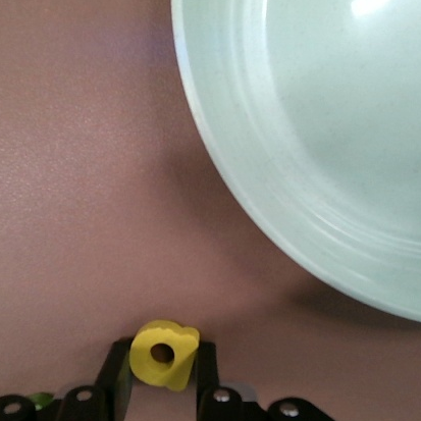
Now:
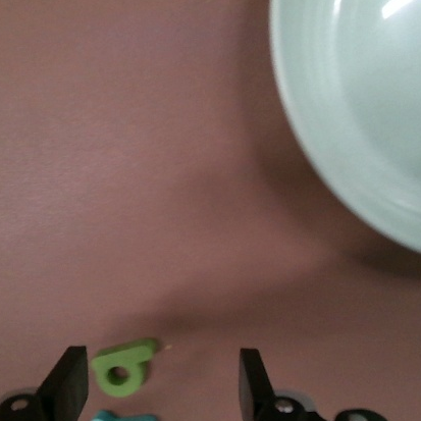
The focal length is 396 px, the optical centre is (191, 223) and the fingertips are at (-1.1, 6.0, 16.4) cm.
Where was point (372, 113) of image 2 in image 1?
[316, 124]
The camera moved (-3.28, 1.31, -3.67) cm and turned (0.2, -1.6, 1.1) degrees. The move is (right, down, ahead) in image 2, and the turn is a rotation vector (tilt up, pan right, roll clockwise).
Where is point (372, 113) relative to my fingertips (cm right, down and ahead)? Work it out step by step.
In image 1: (316, 124)
Lens distortion: small
Corrected for the turn = (316, 124) rotated by (-0.2, 1.6, -1.1) degrees = (326, 122)
Shift in x = 326 - 372 = -46 px
Pixels from centre = 326 - 191 = 135 px
Depth = (focal length * move right - pixels from centre * move ahead) / shift = (396 * (-3.28) - 135 * (-3.67)) / (-46) = (-1298.88 - (-495.45)) / (-46) = -803.43 / (-46) = 17.5 cm
Right of the camera = (x - centre x) * depth / focal length = (372 - 191) * 17.5 / 396 = 8.0 cm
Down from the camera = (y - centre y) * depth / focal length = (113 - 223) * 17.5 / 396 = -4.9 cm
From the fingertips = (right, down, depth) - fingertips = (8.0, -4.9, 17.5) - (-1.1, 6.0, 16.4) = (9.1, -10.9, 1.1) cm
Would closing now pinch that exact spot? no
